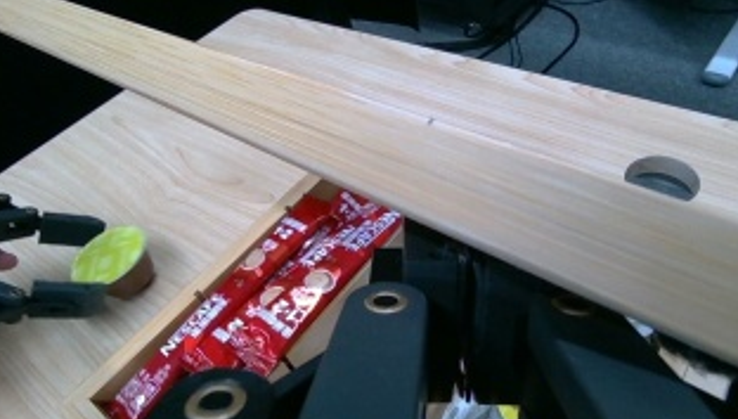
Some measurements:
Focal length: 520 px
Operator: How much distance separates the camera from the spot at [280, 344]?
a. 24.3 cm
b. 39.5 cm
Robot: a
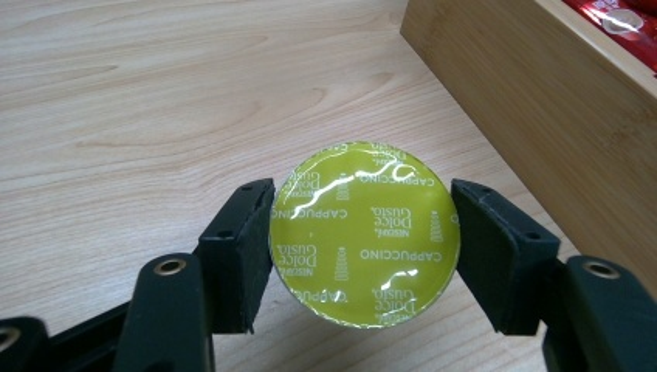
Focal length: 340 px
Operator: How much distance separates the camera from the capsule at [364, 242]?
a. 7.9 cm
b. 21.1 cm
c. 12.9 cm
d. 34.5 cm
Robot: a
